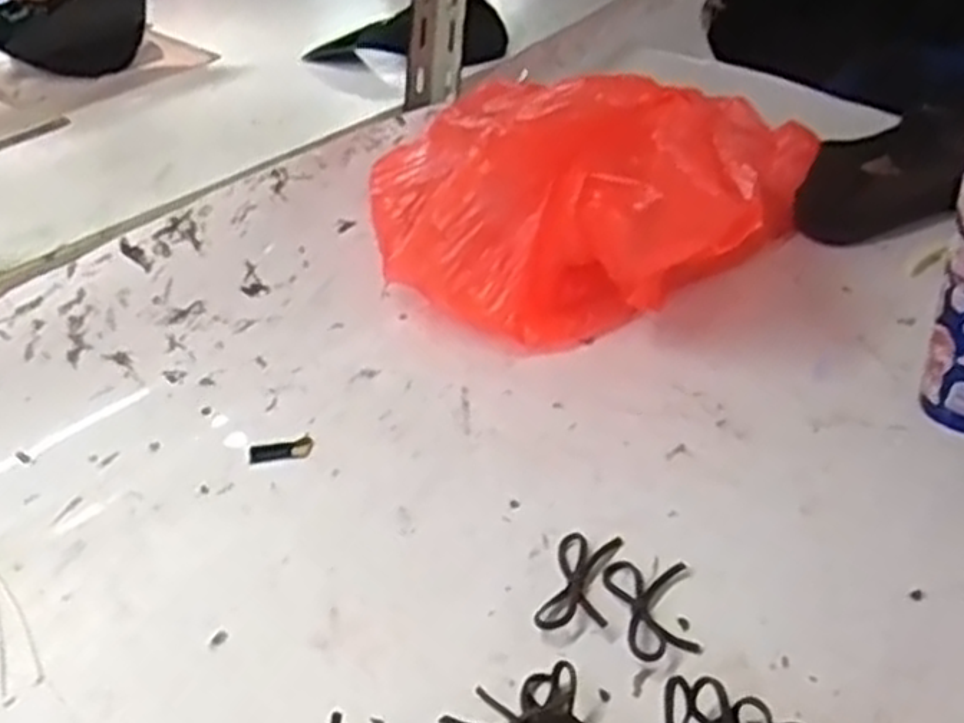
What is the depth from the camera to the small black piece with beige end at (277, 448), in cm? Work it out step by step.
Edges: (248, 457), (313, 445)
Actual size parallel to the image plane ≈ 4.4 cm
Size in pixels = √((313 − 248)² + (457 − 445)²) = 66 px
Focal length ≈ 990 px
Distance from the camera = focal length × actual size ÷ size in pixels = 990 × 4.4 ÷ 66 = 66.0 cm
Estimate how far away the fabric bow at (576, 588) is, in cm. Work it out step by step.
Edges: (575, 532), (556, 630)
Actual size parallel to the image plane ≈ 5.4 cm
Size in pixels = √((575 − 556)² + (630 − 532)²) = 100 px
Distance from the camera = focal length × actual size ÷ size in pixels = 990 × 5.4 ÷ 100 = 53.5 cm
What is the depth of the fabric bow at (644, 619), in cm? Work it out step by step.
Edges: (628, 561), (646, 663)
Actual size parallel to the image plane ≈ 5.4 cm
Size in pixels = √((646 − 628)² + (663 − 561)²) = 104 px
Distance from the camera = focal length × actual size ÷ size in pixels = 990 × 5.4 ÷ 104 = 51.4 cm
